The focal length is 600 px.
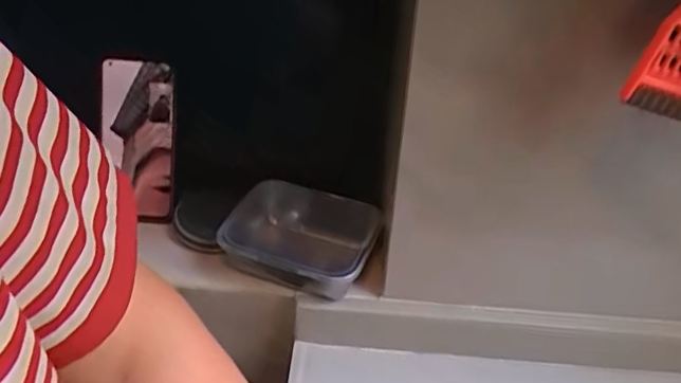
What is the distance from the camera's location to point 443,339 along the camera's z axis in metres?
0.55

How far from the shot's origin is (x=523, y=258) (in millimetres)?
924

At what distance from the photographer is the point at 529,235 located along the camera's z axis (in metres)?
0.86

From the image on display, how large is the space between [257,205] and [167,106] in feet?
0.44

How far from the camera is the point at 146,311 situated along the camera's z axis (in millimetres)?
312

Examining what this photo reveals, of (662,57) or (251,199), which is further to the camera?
(251,199)

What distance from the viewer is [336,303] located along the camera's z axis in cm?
54.5

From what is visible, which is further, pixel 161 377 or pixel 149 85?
pixel 149 85

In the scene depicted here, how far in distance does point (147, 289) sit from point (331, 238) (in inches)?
11.43

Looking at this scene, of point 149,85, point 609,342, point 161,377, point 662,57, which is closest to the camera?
point 161,377

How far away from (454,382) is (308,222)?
0.666 ft

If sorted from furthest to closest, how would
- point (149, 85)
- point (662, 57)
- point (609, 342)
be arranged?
point (149, 85)
point (609, 342)
point (662, 57)

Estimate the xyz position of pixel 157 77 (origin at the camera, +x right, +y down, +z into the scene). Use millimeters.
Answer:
(-180, -111, 592)

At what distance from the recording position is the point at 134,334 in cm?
30.9

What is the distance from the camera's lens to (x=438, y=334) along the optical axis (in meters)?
0.55

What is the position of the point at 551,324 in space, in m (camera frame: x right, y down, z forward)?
(0.186, 0.117, 0.533)

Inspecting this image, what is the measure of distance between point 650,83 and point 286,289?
0.34 m

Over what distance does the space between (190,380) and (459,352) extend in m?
0.31

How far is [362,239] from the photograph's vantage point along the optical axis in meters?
0.58

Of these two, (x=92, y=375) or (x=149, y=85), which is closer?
(x=92, y=375)

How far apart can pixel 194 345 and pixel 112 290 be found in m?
0.06

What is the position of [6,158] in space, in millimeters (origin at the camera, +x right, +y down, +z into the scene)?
(-128, -13, 233)

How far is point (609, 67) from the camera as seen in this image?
461 millimetres
